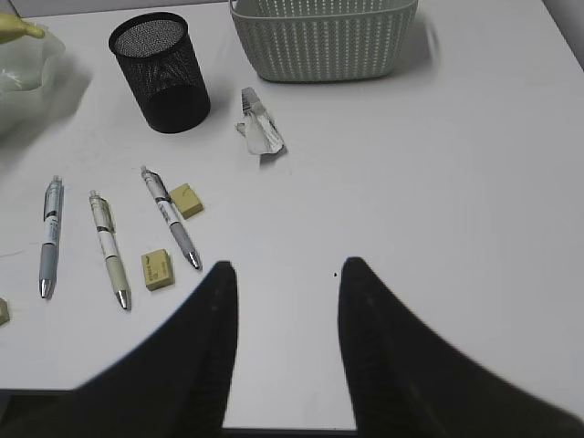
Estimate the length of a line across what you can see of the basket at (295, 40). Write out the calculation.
Real span ≈ 17.4 cm
Edge pixels: (241, 41), (403, 41)
Apparent span = 403 - 241 = 162 px
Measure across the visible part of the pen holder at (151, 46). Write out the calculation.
Real span ≈ 7.1 cm
Edge pixels: (132, 88), (195, 56)
Apparent span = sqrt((195 - 132)^2 + (88 - 56)^2) = 71 px
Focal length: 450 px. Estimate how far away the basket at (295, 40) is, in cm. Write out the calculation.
Depth = focal length * real span / apparent span = 450 * 17.4 / 162 = 48.3 cm
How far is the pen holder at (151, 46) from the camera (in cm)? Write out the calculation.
Depth = focal length * real span / apparent span = 450 * 7.1 / 71 = 45.0 cm
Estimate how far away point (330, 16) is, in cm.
45.0
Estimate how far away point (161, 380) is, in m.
0.067
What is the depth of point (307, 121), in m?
0.481
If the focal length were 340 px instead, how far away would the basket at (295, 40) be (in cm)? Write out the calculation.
Depth = focal length * real span / apparent span = 340 * 17.4 / 162 = 36.5 cm
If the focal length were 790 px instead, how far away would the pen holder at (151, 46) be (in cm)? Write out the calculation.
Depth = focal length * real span / apparent span = 790 * 7.1 / 71 = 79.0 cm
